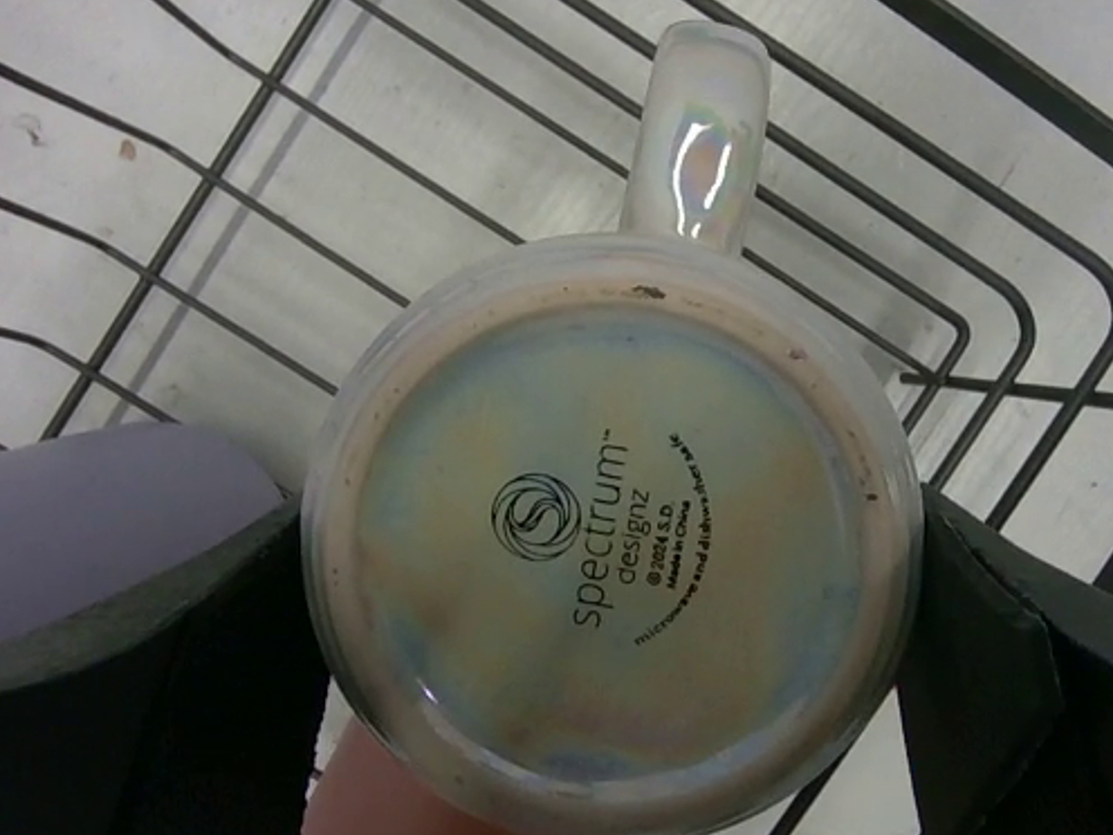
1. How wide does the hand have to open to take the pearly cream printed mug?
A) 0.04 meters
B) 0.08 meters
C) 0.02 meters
B) 0.08 meters
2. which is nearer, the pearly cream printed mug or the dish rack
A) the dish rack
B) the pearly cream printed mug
B) the pearly cream printed mug
